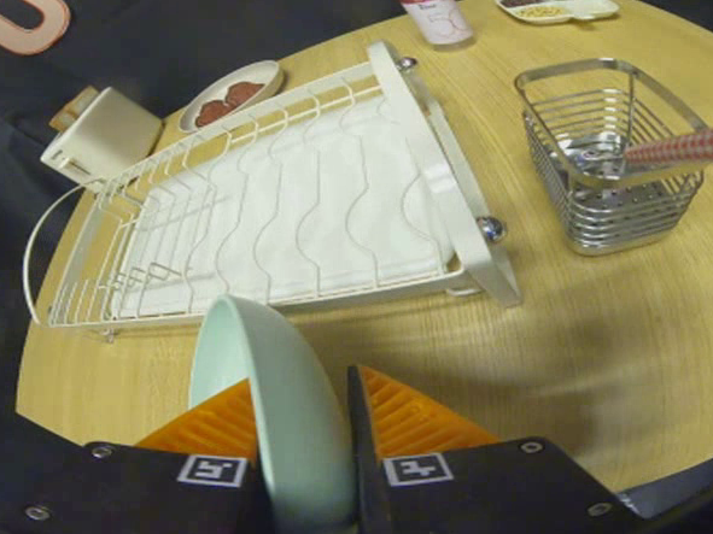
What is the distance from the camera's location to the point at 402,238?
0.286 m

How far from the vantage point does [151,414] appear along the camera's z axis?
322mm

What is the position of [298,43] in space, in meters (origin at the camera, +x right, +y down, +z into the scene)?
(-0.091, -0.449, 0.585)

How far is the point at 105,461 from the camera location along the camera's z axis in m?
0.067

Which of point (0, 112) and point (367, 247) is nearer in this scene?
point (367, 247)

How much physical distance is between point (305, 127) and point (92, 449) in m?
0.387

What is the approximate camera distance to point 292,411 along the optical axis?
101 mm

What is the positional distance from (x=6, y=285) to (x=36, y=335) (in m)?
0.452

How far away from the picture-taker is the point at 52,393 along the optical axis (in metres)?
0.412

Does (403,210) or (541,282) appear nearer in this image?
(541,282)

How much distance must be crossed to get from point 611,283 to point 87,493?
0.257 m

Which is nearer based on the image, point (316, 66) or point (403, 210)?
point (403, 210)

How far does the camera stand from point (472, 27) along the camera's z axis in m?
0.372

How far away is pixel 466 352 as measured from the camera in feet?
0.749

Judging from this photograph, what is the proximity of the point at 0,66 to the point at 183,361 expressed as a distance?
2.937ft

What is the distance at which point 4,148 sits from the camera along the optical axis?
0.686 m

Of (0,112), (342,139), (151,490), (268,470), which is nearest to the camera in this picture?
(151,490)

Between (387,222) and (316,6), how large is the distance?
512 millimetres

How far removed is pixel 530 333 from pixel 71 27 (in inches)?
35.06

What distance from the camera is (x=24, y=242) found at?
79.2 centimetres

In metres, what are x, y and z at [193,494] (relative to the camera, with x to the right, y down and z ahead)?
(-0.031, 0.055, 0.064)

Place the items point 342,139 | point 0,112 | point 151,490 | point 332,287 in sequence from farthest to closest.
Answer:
point 0,112
point 342,139
point 332,287
point 151,490

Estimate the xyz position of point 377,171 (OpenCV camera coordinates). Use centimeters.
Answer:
(1.8, -9.0, 31.9)
